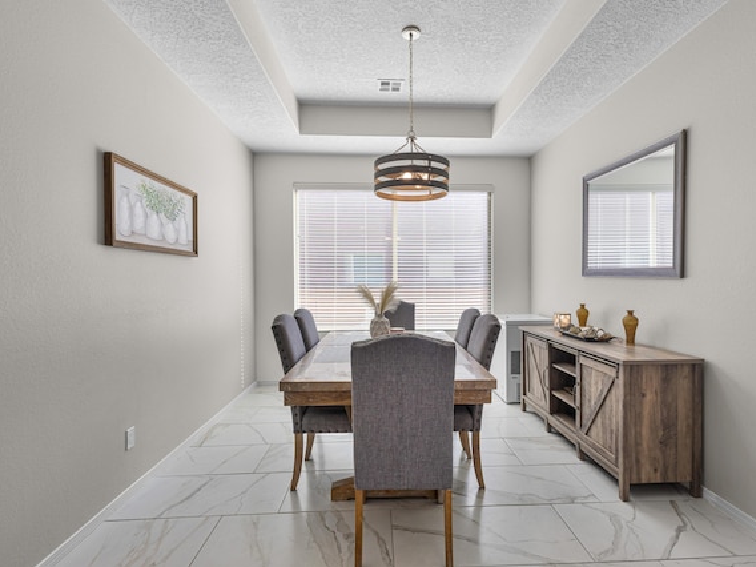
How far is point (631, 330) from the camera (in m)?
2.75
